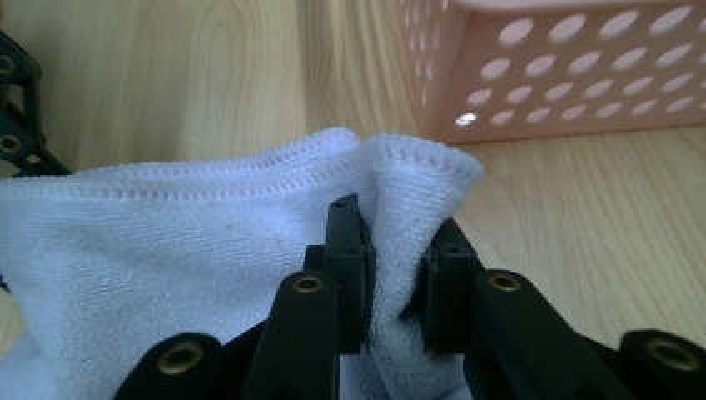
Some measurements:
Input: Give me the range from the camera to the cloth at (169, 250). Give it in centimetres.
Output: 9.6 centimetres
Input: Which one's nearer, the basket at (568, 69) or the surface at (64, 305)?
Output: the surface at (64, 305)
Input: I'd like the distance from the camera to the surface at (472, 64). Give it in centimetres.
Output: 11.2 centimetres
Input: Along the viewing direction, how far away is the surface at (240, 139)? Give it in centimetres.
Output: 16.8 centimetres
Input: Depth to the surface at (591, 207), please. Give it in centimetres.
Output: 15.7 centimetres
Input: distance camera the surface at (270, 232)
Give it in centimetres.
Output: 10.7 centimetres
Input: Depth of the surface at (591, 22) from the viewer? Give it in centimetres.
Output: 10.0 centimetres
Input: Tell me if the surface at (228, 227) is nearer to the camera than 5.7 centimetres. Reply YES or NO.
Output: NO
